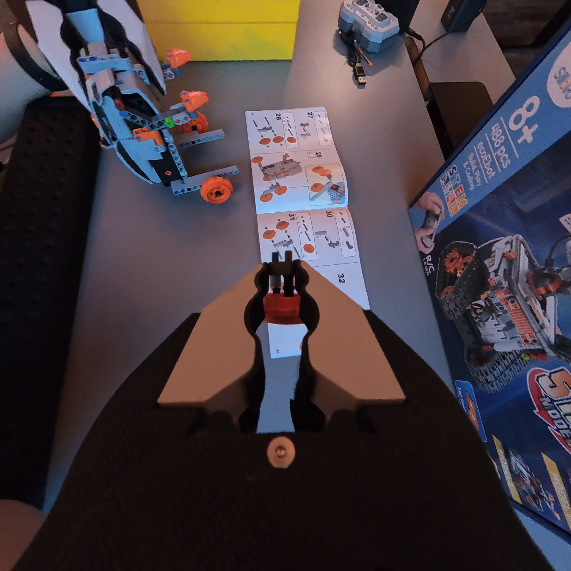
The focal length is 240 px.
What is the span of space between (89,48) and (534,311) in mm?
420

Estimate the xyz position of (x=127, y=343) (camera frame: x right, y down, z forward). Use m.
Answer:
(-0.175, 0.065, 0.265)

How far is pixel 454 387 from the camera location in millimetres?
263

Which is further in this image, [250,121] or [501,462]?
[250,121]

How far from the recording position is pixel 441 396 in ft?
0.213

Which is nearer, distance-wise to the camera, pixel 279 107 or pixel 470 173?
pixel 470 173

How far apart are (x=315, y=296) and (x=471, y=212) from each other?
21.6cm

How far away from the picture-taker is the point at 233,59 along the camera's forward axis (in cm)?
39.8

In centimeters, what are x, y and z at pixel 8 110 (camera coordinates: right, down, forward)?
(-37.2, -23.5, 32.1)

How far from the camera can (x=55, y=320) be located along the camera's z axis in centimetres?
25.4

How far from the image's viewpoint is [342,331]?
8.6 centimetres

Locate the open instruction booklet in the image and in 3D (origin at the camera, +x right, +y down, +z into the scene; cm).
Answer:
[299, 185], at (1.9, -13.2, 31.7)

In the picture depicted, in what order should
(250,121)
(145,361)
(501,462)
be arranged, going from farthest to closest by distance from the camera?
(250,121) > (501,462) > (145,361)

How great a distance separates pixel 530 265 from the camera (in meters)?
0.176

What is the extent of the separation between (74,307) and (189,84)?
0.374m

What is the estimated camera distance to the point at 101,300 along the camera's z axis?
27.8 centimetres

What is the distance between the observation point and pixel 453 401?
0.208 ft

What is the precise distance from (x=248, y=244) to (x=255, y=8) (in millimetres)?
340
